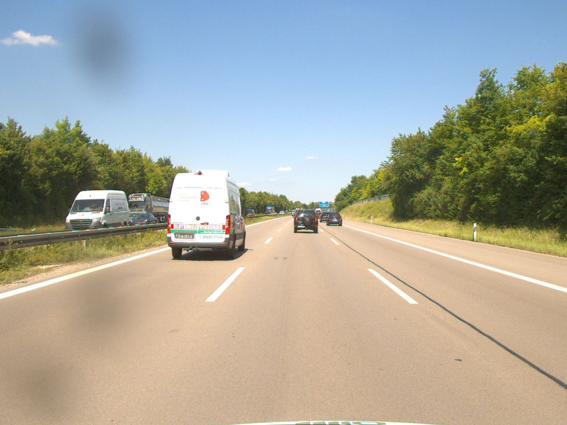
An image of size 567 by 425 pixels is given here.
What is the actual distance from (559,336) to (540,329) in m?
0.40

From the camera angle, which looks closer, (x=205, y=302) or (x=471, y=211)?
(x=205, y=302)

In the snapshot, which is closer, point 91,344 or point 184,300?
point 91,344

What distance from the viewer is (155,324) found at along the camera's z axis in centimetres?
776

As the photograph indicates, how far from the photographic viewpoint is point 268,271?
14.6 metres

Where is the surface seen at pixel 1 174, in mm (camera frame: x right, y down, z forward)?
(-28398, -3716, 59153)

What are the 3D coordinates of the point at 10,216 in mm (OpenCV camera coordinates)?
(-28175, 435, 60616)

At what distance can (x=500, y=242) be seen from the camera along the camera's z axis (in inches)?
1137

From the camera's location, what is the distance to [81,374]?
5.48m

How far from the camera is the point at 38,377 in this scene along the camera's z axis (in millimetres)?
5308

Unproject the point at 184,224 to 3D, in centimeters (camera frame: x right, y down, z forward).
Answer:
(-276, 32, 1622)

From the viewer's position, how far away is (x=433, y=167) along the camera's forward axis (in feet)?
209

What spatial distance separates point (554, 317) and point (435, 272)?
21.0ft

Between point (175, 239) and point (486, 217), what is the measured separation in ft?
99.6

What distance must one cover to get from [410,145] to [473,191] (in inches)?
903

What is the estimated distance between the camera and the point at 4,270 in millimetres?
14046

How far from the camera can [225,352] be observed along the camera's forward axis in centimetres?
621

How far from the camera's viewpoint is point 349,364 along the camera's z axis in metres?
5.78

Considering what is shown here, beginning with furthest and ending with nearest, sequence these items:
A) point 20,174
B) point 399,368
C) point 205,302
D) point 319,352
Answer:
point 20,174 → point 205,302 → point 319,352 → point 399,368

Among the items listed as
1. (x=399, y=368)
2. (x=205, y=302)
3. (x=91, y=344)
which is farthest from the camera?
(x=205, y=302)

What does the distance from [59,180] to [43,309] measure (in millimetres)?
68270

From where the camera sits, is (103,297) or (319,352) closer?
(319,352)

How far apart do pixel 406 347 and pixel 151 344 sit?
2943 mm
